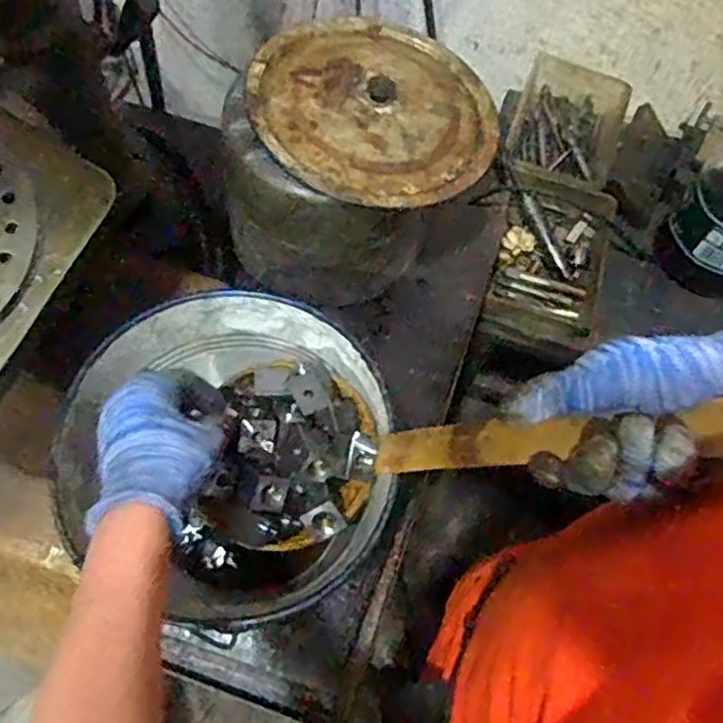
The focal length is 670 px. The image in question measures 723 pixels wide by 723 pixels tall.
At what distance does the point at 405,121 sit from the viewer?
26.60 inches

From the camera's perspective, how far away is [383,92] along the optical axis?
2.218ft

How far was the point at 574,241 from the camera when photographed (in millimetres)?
1071

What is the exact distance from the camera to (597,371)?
1.059ft

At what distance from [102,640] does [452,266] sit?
0.628 metres

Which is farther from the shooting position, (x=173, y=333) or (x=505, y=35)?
(x=505, y=35)

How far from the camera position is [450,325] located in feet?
2.679

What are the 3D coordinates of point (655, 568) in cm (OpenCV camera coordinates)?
(13.5, 9.5, 30.9)

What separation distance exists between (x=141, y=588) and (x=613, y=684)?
21.9 cm

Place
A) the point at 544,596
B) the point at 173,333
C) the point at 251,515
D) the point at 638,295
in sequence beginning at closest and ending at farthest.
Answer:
the point at 544,596 < the point at 251,515 < the point at 173,333 < the point at 638,295

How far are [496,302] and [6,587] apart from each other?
0.732m

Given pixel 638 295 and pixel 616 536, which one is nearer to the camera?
pixel 616 536

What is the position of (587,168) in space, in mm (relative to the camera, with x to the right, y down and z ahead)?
(378, -323, 1126)

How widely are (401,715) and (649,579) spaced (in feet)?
1.358

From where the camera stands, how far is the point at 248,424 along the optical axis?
0.485 m

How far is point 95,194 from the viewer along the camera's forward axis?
1.725 feet

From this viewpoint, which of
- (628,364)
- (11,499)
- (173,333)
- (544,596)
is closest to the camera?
(628,364)

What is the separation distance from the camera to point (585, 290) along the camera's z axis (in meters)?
1.042

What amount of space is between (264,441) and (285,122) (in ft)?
1.108

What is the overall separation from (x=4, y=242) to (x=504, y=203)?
0.778 meters

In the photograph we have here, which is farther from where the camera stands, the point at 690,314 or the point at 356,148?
the point at 690,314

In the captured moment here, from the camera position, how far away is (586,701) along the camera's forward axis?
289 millimetres

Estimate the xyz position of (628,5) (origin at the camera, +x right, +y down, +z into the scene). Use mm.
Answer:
(467, -624, 1180)
